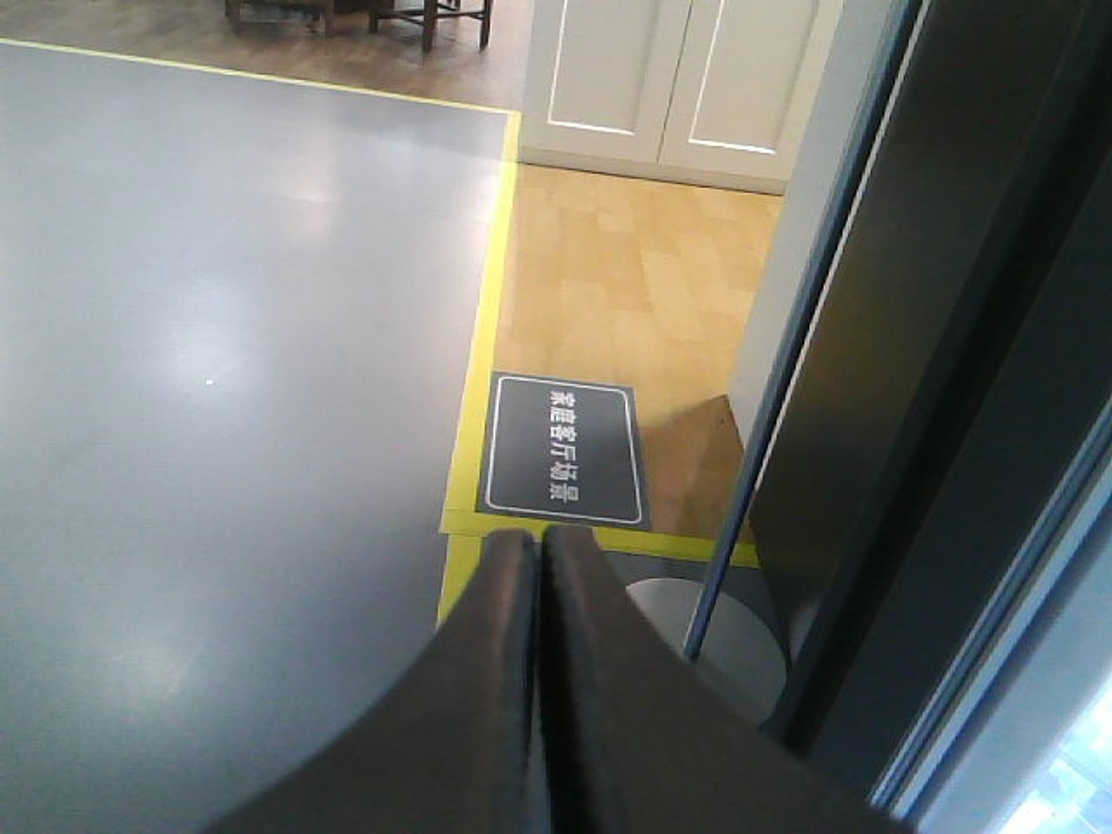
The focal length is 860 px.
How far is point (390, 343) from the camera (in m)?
1.879
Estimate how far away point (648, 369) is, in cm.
190.4
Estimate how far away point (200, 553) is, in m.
1.334
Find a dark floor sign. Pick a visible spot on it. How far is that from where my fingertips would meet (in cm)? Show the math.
Where the fingertips would meet: pixel (538, 598), depth: about 12.0 cm
Dark floor sign: pixel (562, 459), depth: about 160.7 cm
Ahead = object depth - fingertip depth = 160.7 - 12.0 = 148.7 cm
Right of the fingertips: about 4.8 cm
Down from the fingertips: about 11.2 cm
Straight-line distance = sqrt(ahead^2 + right^2 + down^2) = sqrt(148.7^2 + 4.8^2 + 11.2^2) = 149.2 cm
